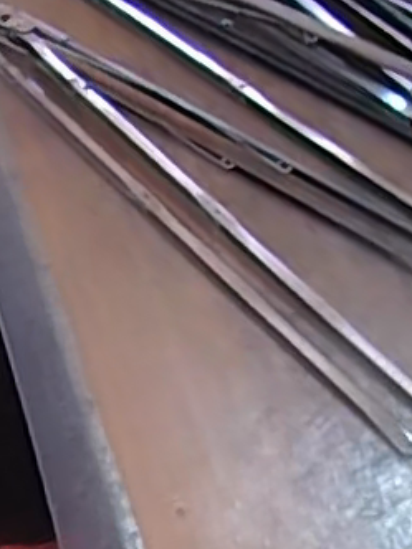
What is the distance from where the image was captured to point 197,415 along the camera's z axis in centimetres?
23.6

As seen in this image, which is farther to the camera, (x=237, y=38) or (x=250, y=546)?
(x=237, y=38)

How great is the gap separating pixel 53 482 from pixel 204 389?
40 mm

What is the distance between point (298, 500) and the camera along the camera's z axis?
0.224 metres

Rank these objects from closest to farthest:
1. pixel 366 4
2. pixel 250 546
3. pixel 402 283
pixel 250 546, pixel 402 283, pixel 366 4

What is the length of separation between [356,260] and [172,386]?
5.6 cm

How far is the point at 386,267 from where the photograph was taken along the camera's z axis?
9.74 inches

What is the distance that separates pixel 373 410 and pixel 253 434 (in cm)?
2.8

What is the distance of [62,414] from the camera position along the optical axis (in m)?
0.237

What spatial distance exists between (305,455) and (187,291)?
5.0 centimetres

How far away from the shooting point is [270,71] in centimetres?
27.5

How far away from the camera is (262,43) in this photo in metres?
0.278

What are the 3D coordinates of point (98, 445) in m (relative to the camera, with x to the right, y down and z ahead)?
(-0.024, 0.039, 0.233)

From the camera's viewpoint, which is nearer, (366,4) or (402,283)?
(402,283)

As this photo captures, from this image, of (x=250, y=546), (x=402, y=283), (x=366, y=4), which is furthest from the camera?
(x=366, y=4)

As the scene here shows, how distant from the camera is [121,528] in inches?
8.77

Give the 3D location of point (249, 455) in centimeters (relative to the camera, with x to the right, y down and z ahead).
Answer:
(1.0, 4.1, 23.0)

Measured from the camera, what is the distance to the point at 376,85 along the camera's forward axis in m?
0.267

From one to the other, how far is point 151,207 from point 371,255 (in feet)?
0.192

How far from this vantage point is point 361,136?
10.33 inches

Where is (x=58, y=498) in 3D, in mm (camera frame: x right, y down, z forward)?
(-33, 49, 229)
